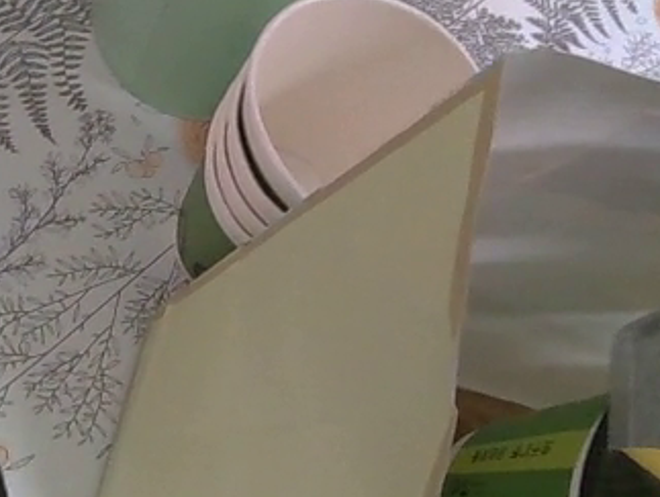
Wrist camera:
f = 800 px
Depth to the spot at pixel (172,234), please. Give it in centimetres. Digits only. 37.7
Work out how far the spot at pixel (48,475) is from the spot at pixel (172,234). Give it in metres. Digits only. 0.119
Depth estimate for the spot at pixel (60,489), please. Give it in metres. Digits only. 0.328
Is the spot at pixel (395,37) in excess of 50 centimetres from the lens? No.
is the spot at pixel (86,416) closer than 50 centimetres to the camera Yes.
